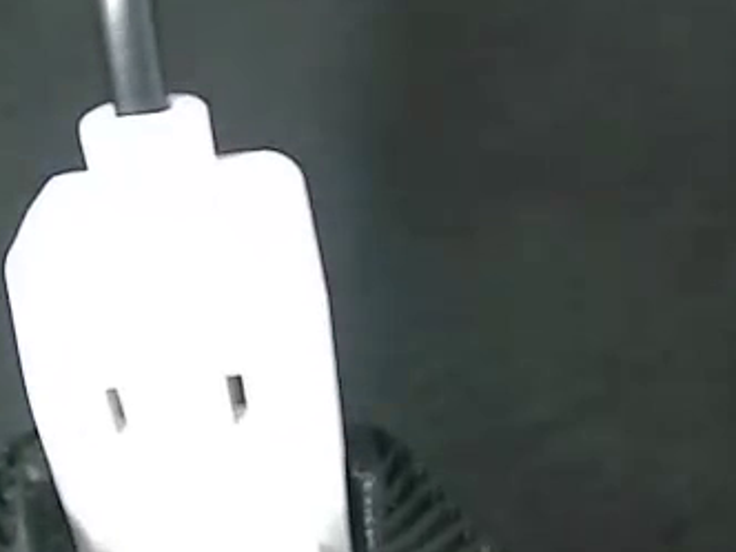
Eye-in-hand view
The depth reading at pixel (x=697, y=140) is 7.2 in.
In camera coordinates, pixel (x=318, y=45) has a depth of 6.5 in.
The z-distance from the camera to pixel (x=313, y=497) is 4.4 in.
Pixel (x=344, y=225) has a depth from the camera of 6.9 in.
